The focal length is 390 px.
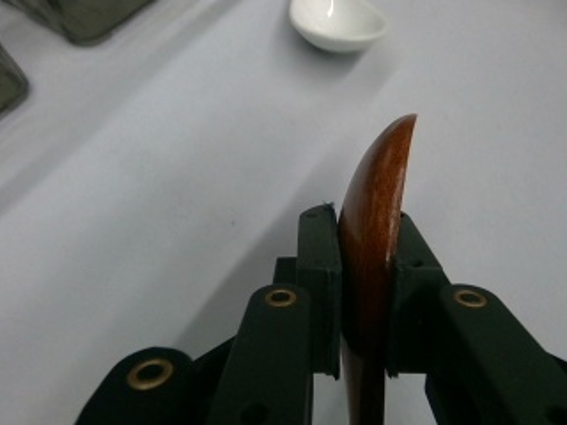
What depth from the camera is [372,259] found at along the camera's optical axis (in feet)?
0.258

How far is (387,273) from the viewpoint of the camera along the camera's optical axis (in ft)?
0.254

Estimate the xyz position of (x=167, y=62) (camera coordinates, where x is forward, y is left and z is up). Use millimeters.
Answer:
(172, 50, 65)

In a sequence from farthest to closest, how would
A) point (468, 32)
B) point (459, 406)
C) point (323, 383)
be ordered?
point (468, 32) > point (323, 383) > point (459, 406)

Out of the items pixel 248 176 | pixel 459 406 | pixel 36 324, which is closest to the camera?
pixel 459 406

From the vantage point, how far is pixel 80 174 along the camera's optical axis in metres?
0.147

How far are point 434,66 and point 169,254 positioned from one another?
148 millimetres

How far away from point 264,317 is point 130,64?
14.7 centimetres

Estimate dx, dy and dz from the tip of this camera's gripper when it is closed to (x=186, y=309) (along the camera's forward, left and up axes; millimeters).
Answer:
(16, 51, -24)

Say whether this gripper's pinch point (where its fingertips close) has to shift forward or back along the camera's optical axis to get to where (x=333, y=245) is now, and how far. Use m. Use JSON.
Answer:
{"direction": "back", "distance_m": 0.027}

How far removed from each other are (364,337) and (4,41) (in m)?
0.191

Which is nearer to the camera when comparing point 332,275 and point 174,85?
point 332,275

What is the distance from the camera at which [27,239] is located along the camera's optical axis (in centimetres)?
13.6

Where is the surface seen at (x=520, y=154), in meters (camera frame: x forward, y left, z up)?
(0.160, -0.104, 0.025)

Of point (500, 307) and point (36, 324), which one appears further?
point (36, 324)

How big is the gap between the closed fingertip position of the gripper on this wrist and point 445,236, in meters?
0.052

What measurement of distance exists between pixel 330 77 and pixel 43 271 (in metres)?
0.135

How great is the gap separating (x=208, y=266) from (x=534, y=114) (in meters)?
0.162

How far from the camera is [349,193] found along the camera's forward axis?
90 mm

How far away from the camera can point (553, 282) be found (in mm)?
136

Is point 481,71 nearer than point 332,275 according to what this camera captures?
No

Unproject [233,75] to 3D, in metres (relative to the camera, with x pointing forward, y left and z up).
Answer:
(0.171, 0.022, 0.060)

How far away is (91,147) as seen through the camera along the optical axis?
0.152m

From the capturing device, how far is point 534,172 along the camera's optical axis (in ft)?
0.513

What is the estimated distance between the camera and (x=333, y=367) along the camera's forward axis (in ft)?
0.260

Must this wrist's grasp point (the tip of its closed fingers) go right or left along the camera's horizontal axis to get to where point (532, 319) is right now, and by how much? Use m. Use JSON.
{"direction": "right", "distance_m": 0.069}

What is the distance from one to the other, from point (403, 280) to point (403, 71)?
136 millimetres
